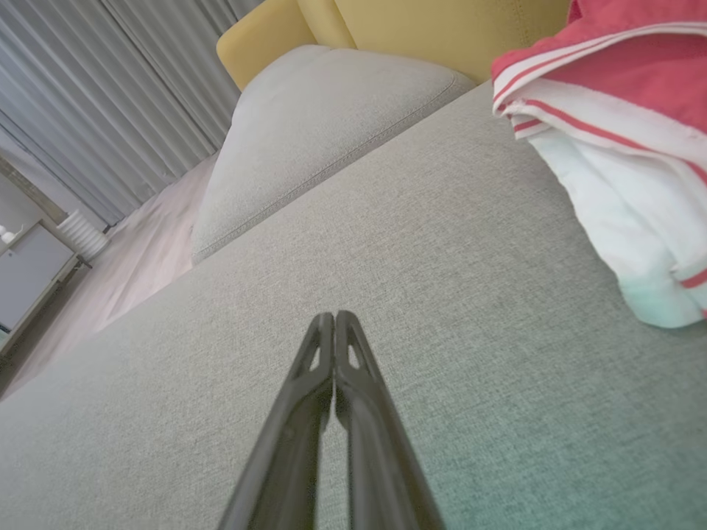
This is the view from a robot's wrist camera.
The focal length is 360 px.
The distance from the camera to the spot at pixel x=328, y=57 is 1.213 m.
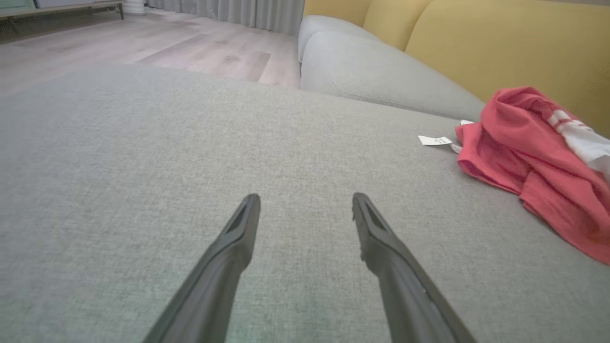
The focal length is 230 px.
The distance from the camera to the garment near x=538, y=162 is 0.220 m.
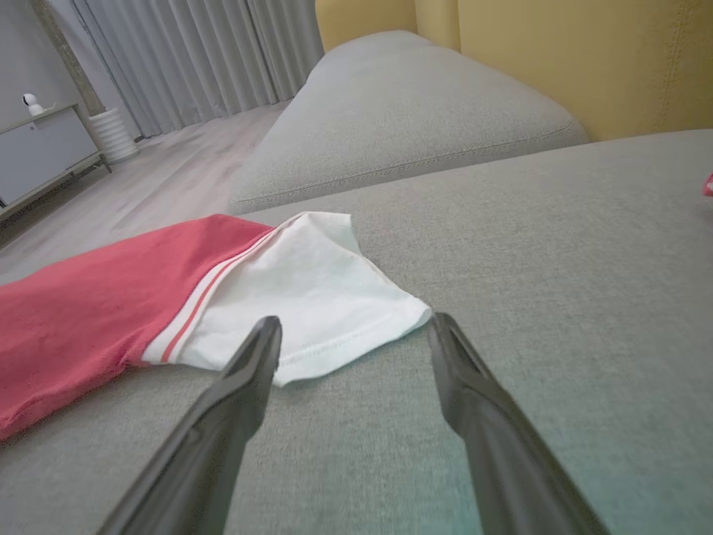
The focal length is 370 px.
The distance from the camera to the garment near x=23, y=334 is 0.195 m.
